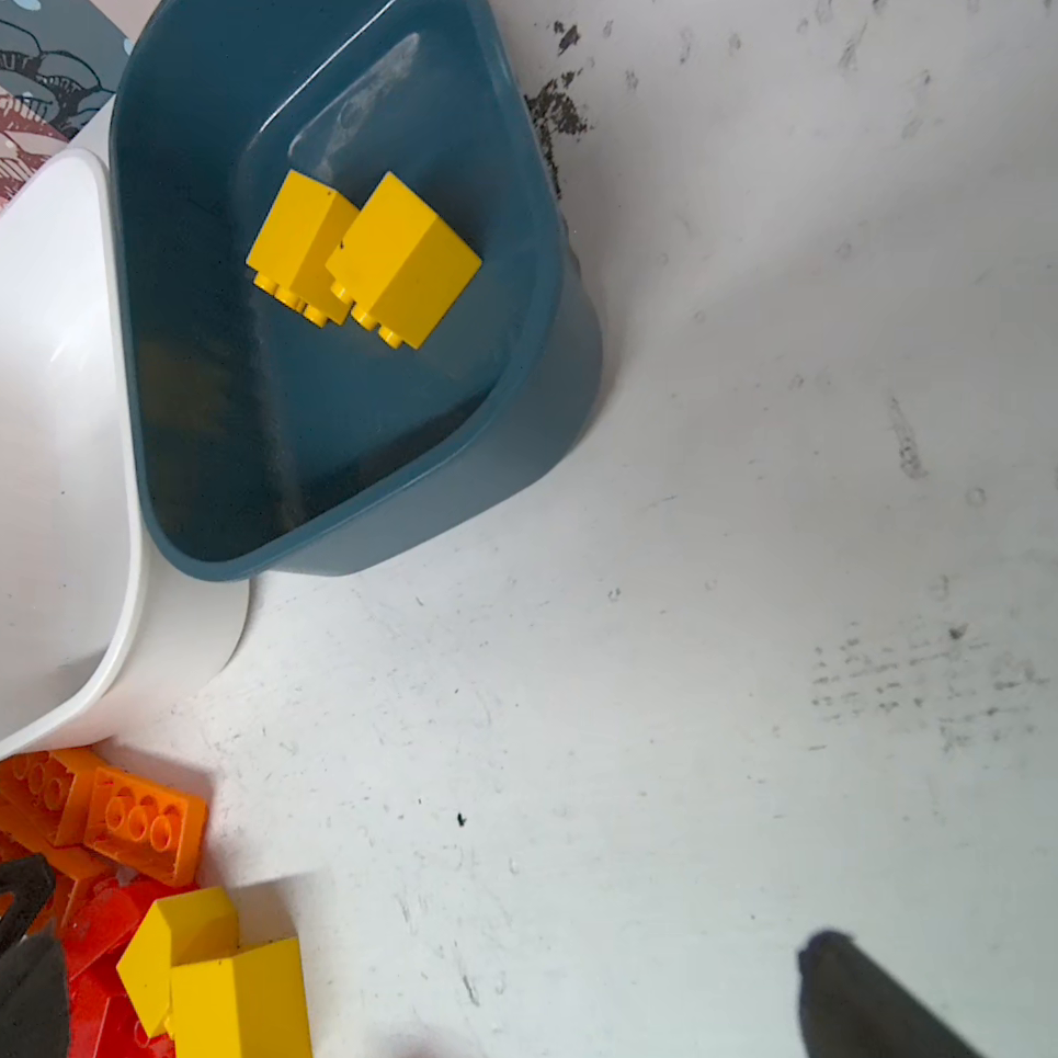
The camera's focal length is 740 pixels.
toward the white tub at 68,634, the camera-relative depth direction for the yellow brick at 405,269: farther
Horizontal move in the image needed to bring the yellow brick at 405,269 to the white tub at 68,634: left.
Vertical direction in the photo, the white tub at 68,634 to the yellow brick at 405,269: up.
